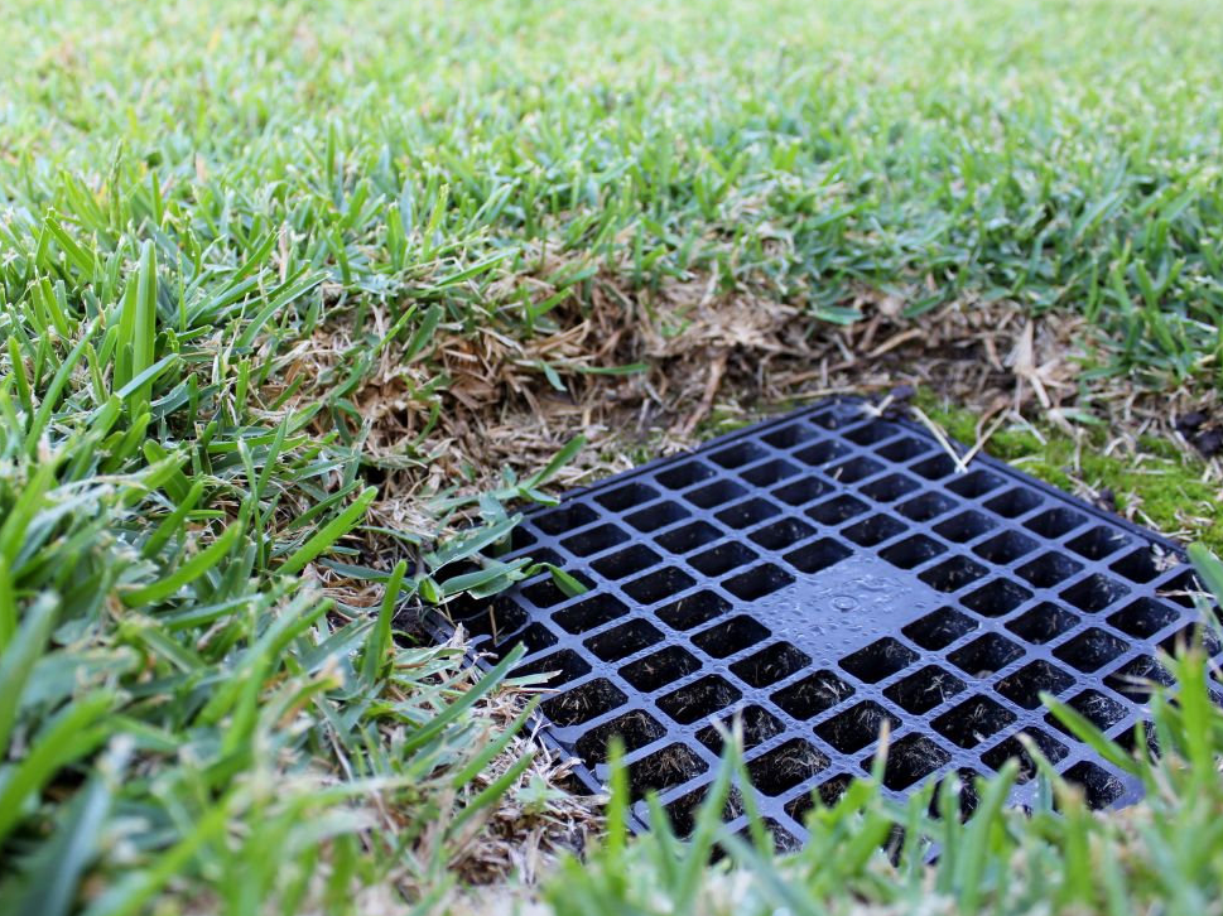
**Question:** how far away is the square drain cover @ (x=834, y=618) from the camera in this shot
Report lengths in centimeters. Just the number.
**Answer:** 76.6

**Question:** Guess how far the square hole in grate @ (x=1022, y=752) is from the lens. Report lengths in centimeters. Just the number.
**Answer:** 70.8

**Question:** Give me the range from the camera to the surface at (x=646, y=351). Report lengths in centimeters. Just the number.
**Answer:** 92.5

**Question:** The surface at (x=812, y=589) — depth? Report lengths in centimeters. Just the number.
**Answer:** 78.5

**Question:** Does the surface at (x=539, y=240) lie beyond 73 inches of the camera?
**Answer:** nope

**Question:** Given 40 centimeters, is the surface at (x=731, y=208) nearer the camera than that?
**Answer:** nope

